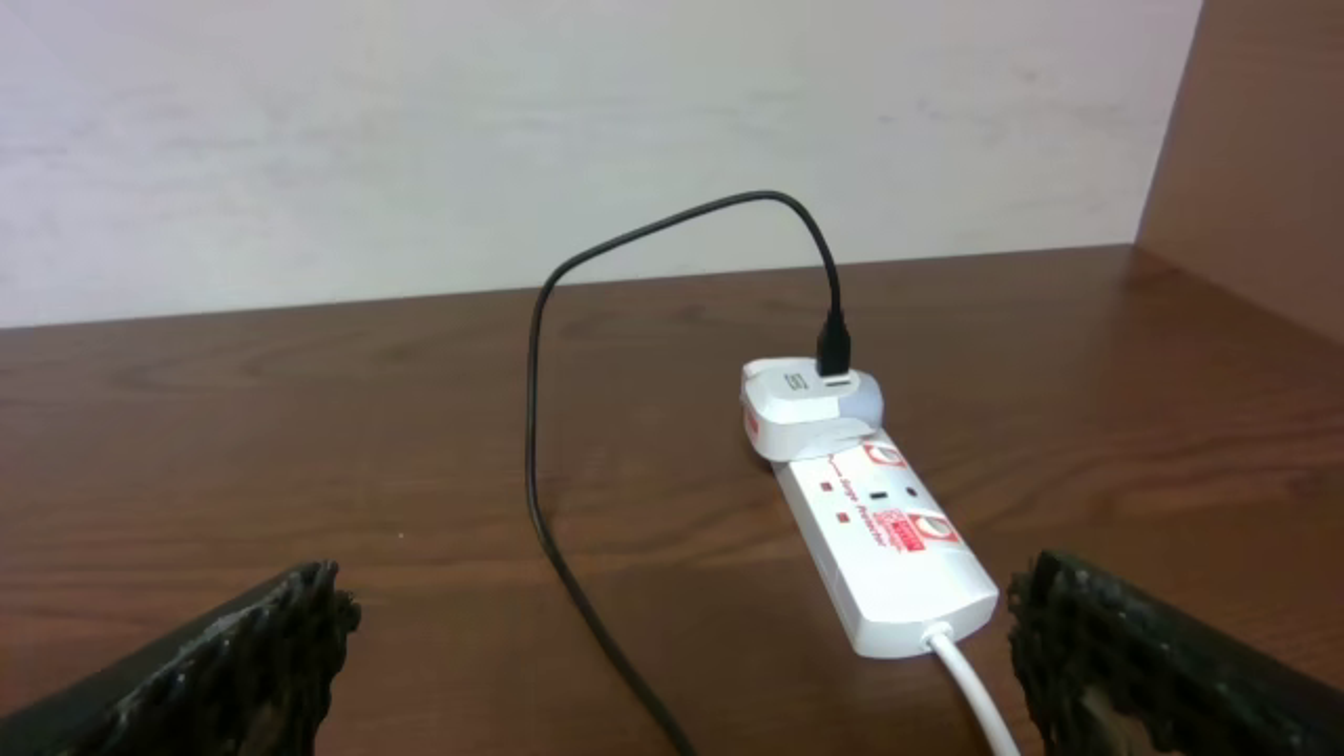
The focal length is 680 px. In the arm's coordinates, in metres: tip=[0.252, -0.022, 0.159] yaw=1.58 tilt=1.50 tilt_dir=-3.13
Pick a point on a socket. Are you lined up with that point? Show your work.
Socket: at (878, 532)
Spot straight below the gripper: below the picture
Error right in the picture ≈ 0.088 m
Error up in the picture ≈ 0.165 m
Picture right, in the arm's axes = (cos(yaw), sin(yaw)) = (cos(1.58), sin(1.58)) = (-0.009, 1.000)
Picture up, in the arm's axes = (-sin(yaw), cos(yaw)) = (-1.000, -0.009)
Move = error right × picture right + error up × picture up = 0.088 × (-0.009, 1.000) + 0.165 × (-1.000, -0.009) = (-0.166, 0.087) m
Target = tip + move = (0.252, -0.022) + (-0.166, 0.087) = (0.086, 0.065) m
Distance to move = √((-0.166)² + 0.087²) = 0.187 m
Lined up (within 0.02 m)? 0.187 ≥ 0.02, so no
